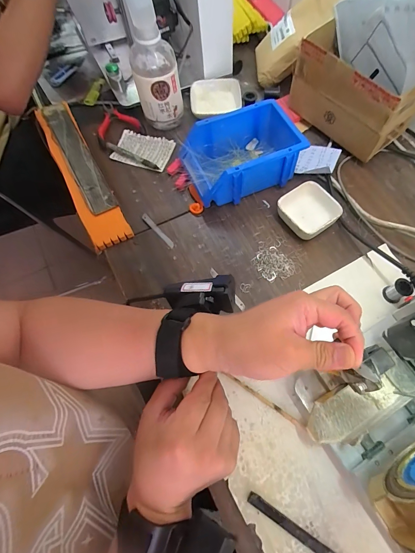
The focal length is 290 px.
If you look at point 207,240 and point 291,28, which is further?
point 291,28

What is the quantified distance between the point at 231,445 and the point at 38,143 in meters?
0.873

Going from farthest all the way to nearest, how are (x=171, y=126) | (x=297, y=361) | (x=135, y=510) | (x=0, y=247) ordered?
(x=0, y=247), (x=171, y=126), (x=135, y=510), (x=297, y=361)

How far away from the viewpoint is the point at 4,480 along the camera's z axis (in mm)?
237

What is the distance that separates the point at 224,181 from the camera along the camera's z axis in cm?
44.6

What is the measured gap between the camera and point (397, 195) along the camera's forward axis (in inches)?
19.77

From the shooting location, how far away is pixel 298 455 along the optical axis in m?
0.347

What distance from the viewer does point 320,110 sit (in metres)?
0.517

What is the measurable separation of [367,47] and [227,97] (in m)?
0.273

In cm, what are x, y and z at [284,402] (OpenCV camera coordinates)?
(10.2, 16.5, 37.2)

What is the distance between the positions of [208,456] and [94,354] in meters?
0.151

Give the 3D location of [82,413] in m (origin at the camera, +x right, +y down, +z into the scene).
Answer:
(-0.127, 0.142, 0.312)

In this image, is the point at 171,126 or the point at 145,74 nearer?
the point at 145,74

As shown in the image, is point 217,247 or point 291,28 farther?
point 291,28

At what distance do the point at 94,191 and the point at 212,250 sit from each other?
0.741 ft

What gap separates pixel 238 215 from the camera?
0.498 m

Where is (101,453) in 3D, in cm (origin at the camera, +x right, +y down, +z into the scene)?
(-11.5, 19.6, 33.0)

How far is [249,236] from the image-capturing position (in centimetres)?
48.0

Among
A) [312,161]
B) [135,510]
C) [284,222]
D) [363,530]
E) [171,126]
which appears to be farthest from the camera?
[171,126]

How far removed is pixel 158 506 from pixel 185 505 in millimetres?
30

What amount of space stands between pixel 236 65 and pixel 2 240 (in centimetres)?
104.7

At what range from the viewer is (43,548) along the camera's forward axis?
0.255 m

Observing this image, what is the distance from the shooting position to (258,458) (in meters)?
0.349
